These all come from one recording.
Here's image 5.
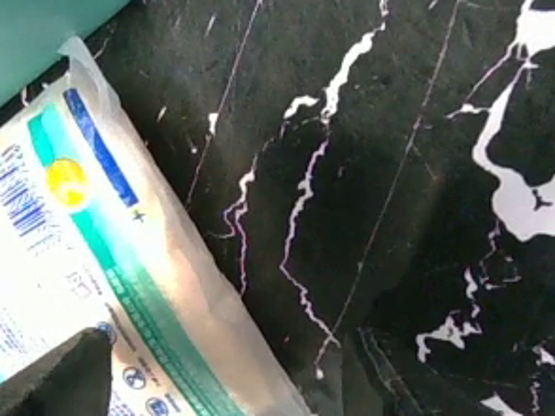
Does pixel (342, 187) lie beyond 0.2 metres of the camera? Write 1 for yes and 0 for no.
0
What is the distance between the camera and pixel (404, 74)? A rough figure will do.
Roughly 0.13 metres
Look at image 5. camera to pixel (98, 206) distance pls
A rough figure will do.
Roughly 0.14 metres
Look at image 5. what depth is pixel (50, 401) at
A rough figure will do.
Roughly 0.10 metres
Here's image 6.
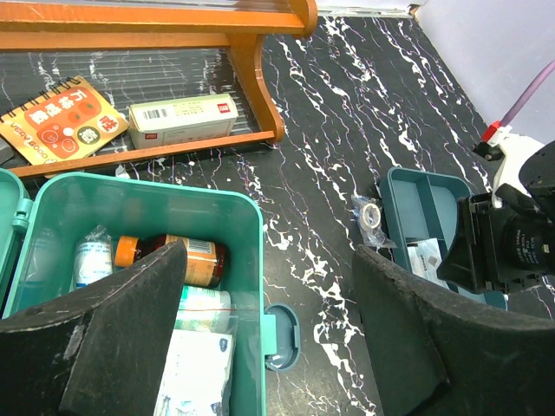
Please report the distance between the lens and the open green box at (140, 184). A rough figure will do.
Roughly 0.25 metres
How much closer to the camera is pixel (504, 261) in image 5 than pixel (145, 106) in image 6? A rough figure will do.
0.22 metres
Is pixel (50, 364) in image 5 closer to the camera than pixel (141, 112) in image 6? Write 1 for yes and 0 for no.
1
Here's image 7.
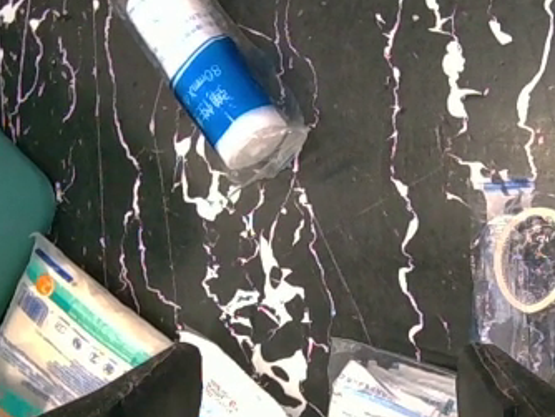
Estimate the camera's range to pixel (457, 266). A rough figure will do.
Roughly 0.25 metres
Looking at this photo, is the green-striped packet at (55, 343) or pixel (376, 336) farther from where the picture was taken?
The green-striped packet at (55, 343)
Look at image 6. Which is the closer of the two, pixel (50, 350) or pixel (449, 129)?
Pixel (50, 350)
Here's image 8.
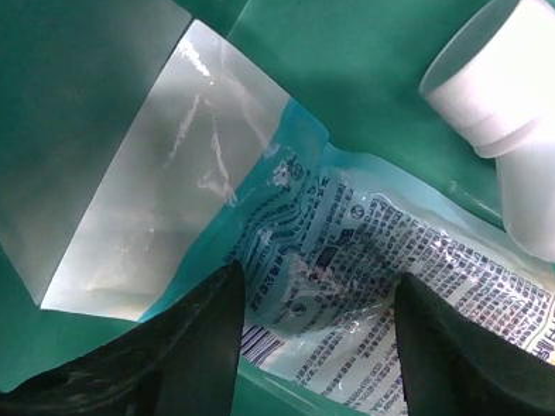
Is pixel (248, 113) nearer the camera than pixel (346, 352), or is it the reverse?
Pixel (248, 113)
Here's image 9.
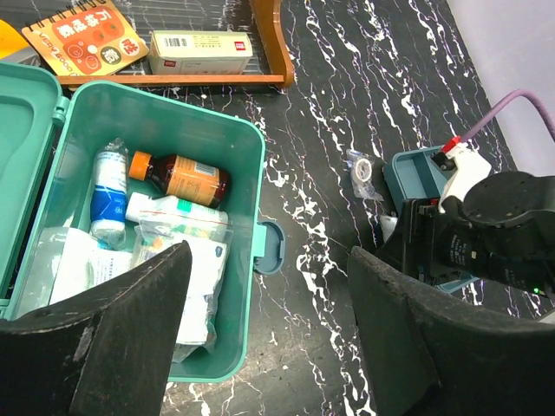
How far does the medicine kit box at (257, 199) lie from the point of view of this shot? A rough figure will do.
Roughly 0.29 metres
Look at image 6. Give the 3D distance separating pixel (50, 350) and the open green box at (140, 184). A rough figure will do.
Roughly 0.20 metres
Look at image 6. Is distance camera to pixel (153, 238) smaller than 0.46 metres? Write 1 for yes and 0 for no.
1
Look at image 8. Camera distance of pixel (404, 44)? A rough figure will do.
Roughly 0.13 metres
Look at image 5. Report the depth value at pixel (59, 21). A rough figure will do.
Roughly 0.13 metres
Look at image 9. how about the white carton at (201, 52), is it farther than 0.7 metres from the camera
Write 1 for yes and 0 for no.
0
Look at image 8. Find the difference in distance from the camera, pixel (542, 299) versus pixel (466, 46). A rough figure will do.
Roughly 0.03 metres
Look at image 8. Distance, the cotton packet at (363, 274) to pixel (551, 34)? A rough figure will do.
Roughly 0.07 metres
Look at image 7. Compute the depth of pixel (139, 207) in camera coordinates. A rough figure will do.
Roughly 0.32 metres
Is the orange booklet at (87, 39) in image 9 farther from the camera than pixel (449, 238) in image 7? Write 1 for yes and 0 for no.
1
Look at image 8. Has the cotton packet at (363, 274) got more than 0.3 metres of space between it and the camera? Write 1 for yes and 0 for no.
0
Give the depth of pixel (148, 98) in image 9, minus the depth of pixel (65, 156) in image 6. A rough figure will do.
-0.07 metres
